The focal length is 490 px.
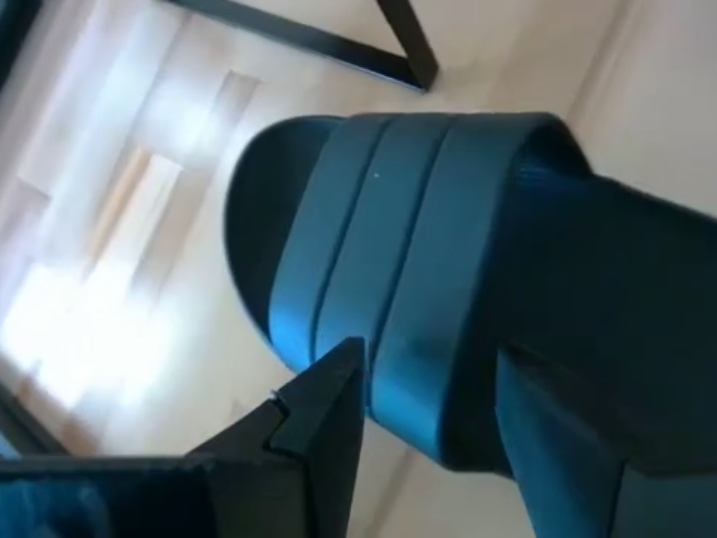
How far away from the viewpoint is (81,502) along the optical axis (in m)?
0.04

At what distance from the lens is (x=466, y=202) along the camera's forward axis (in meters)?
0.11

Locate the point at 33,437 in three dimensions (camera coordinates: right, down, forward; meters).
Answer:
(-0.174, 0.090, 0.266)

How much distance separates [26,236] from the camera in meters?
0.30

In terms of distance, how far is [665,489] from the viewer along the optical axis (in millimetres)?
47

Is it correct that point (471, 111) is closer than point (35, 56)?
Yes

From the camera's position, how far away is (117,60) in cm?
29.8

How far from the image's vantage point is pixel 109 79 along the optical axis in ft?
0.98

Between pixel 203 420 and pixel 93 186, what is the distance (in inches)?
6.12

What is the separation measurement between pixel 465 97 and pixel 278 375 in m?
0.14

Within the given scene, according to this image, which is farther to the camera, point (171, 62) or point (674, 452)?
point (171, 62)

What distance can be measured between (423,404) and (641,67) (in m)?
0.15

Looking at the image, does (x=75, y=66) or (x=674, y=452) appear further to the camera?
(x=75, y=66)

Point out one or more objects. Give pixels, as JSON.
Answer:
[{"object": "black strap", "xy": [396, 269]}]

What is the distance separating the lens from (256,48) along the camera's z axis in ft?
0.84

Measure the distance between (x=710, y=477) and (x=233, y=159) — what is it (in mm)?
235

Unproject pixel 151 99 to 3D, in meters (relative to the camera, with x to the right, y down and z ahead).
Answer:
(-0.116, -0.096, 0.279)

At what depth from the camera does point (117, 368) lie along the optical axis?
0.821ft
